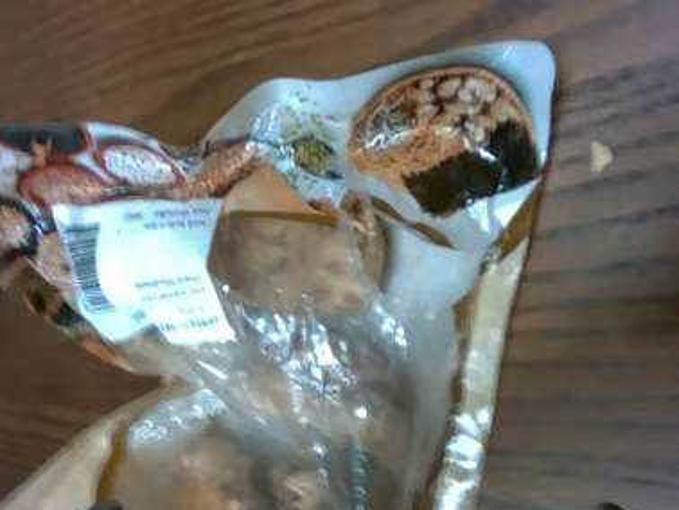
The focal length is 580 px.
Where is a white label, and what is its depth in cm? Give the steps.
Pixel: (137, 241)
Edges: (138, 202), (145, 326)
Span in pixels = √((145 - 138)² + (326 - 202)²) = 124 px
True span ≈ 3.1 cm
Distance = focal length · true span / span in pixels = 580 · 3.1 / 124 = 14.5 cm
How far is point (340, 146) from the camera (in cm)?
14.3
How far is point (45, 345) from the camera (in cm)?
24.9
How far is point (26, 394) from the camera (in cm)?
26.3
